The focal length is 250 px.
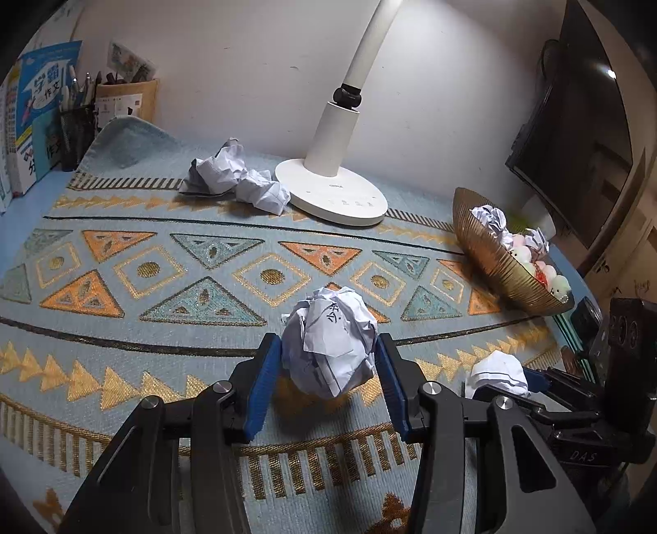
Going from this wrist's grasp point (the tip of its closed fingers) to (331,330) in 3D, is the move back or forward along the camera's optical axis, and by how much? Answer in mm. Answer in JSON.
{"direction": "back", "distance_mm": 24}

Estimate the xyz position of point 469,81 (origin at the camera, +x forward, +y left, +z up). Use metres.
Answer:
(0.306, -0.267, 0.355)

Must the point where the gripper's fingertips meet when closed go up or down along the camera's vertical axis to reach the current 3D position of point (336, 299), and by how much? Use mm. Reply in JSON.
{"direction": "up", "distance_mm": 23}

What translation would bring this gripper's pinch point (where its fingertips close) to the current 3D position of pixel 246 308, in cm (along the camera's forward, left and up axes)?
(3.7, 5.4, 1.1)

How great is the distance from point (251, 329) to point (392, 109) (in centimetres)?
39.6

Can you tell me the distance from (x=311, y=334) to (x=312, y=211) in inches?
7.44

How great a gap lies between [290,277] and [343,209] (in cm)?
11.7

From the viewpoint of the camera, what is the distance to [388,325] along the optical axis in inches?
7.82

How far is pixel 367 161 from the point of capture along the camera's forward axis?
1.345 feet

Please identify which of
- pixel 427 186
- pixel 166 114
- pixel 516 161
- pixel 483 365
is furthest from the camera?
pixel 427 186

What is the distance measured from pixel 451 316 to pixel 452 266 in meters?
0.102

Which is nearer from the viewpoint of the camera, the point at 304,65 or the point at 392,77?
the point at 304,65

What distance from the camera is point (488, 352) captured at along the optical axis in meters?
0.213

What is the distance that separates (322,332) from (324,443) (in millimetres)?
71

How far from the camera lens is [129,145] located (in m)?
0.220

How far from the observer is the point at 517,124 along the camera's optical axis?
37.2cm

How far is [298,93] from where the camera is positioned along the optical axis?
304mm

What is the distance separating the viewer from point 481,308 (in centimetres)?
26.4

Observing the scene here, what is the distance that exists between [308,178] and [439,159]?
11.55 inches

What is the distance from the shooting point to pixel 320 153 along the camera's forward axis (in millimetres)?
311

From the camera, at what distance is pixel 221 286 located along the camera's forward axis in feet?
0.567

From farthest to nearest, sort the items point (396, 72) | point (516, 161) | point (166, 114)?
point (516, 161), point (396, 72), point (166, 114)

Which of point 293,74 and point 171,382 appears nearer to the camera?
point 171,382

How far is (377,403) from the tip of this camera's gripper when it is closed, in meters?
0.062

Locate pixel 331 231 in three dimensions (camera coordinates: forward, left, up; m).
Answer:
(0.267, -0.006, 0.045)

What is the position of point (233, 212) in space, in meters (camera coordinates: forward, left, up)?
(0.239, 0.093, 0.063)

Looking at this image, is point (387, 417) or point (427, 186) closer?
point (387, 417)
